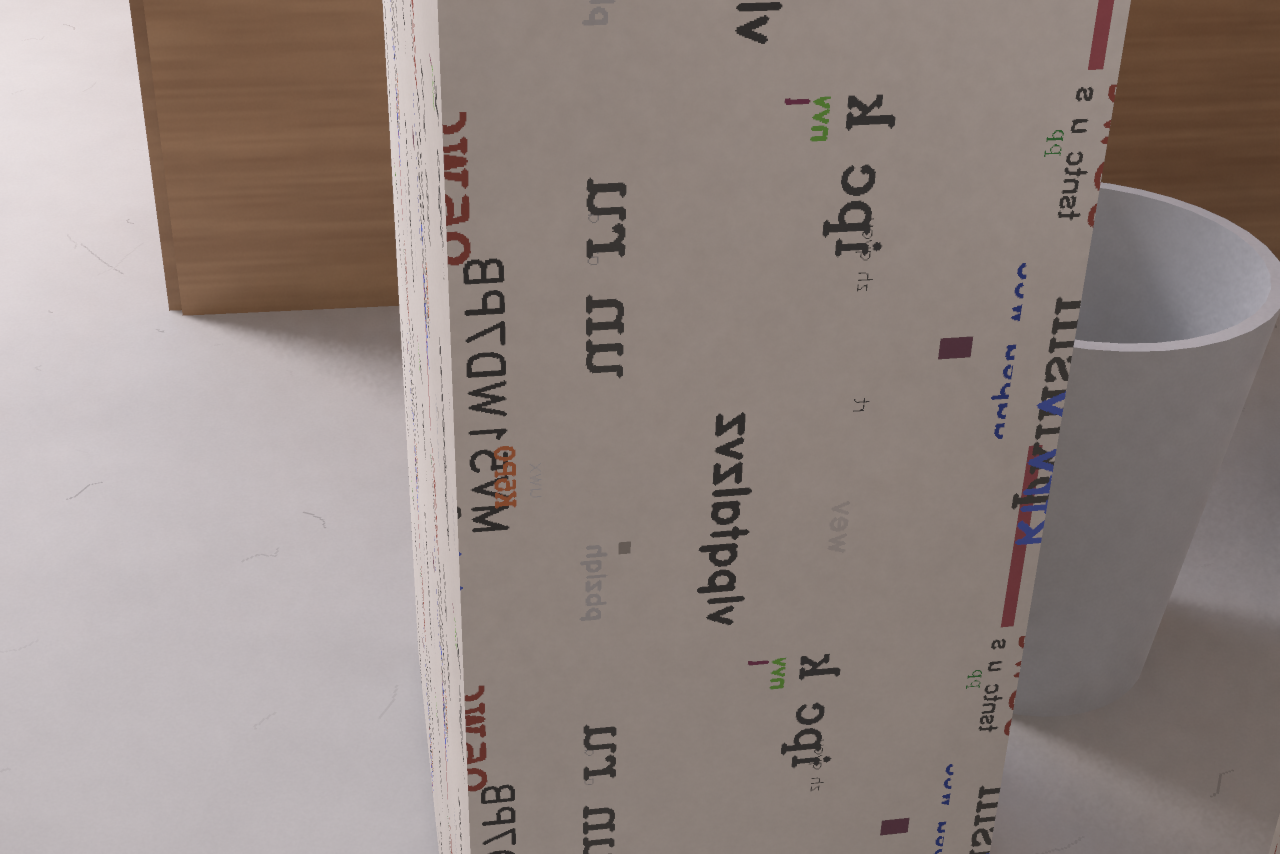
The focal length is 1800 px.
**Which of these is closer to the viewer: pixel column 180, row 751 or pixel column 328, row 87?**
pixel column 180, row 751

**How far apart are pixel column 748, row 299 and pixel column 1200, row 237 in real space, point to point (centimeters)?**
22.2 cm

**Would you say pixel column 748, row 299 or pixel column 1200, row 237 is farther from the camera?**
pixel column 1200, row 237

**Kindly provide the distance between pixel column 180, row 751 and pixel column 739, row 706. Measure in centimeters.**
19.3 cm

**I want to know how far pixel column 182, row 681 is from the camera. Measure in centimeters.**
37.7 cm

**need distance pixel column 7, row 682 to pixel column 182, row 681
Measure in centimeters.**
3.6 cm

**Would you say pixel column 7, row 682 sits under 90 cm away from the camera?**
yes

